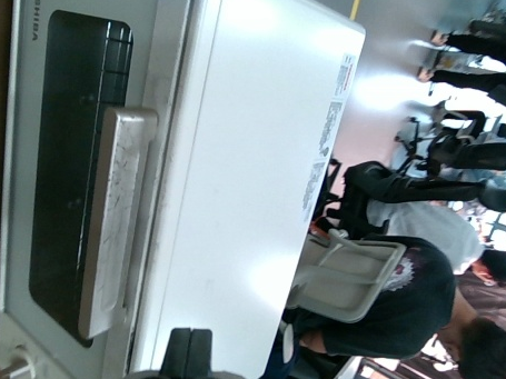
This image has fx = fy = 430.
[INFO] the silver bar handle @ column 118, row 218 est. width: 25 millimeters
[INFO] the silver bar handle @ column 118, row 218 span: 131 millimeters
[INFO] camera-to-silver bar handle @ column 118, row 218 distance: 229 millimeters
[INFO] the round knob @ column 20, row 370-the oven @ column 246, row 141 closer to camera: The oven
